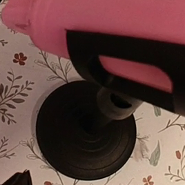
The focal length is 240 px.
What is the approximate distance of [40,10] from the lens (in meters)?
0.086

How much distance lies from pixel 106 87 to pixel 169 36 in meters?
0.031

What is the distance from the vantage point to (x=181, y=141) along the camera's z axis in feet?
0.939

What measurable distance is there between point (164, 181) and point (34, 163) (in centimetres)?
15.3

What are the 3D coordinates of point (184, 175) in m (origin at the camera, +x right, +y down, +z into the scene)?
(0.114, 0.109, 0.272)

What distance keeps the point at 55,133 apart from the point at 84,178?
0.183 ft

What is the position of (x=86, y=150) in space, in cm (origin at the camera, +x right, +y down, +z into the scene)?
(-0.7, 6.1, 24.2)

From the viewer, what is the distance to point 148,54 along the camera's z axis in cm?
6.1

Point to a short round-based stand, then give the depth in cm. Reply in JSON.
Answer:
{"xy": [85, 130], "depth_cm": 24.7}

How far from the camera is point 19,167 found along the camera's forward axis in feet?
0.775

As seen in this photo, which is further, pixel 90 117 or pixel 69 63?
pixel 69 63

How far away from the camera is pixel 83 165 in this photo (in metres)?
0.238

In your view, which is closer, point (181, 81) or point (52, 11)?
point (181, 81)

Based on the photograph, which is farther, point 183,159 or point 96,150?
point 183,159

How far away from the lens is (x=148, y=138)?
27.9cm

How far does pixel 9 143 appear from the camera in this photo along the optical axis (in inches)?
9.51

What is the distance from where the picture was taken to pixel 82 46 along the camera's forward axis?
0.245ft

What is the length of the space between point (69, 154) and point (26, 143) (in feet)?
0.160
